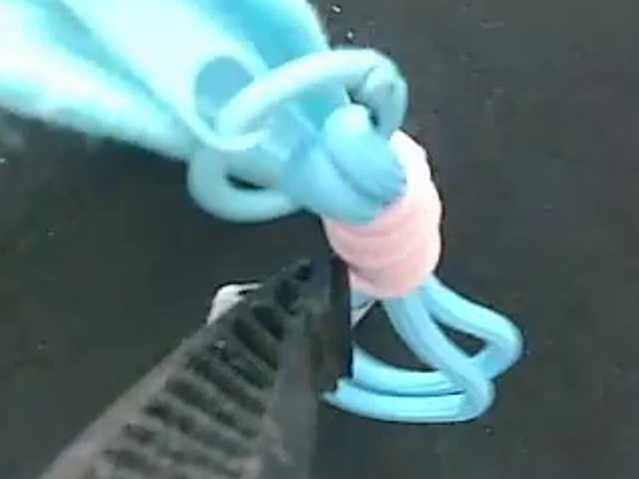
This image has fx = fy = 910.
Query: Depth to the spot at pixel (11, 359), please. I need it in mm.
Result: 240 mm
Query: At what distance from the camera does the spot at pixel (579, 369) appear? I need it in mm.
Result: 253 mm
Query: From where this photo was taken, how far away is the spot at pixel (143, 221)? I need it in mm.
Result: 259 mm
